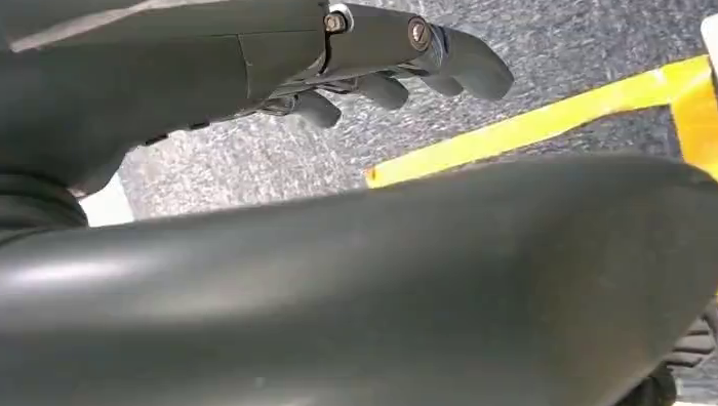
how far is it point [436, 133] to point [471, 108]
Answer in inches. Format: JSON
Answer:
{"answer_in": 3.0}
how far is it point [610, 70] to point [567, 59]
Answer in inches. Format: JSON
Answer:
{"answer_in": 2.2}
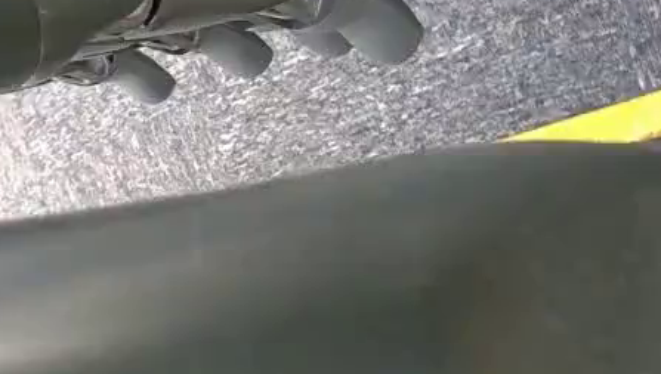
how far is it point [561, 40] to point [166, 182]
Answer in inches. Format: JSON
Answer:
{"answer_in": 22.3}
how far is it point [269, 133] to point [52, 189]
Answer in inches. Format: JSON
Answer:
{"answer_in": 20.8}
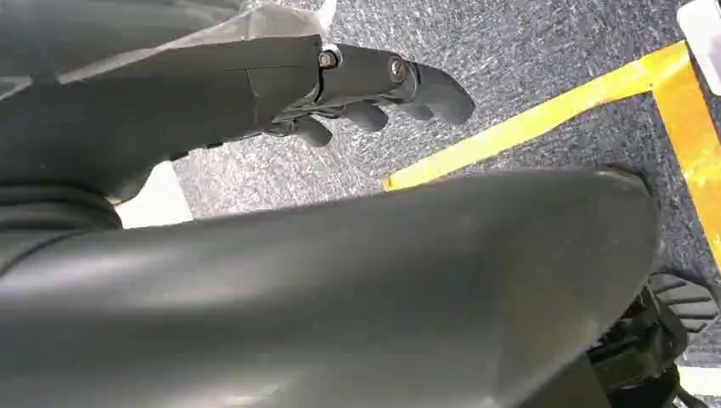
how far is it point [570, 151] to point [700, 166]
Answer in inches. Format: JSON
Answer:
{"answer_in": 6.1}
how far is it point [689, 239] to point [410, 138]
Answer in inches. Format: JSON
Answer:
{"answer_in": 18.8}
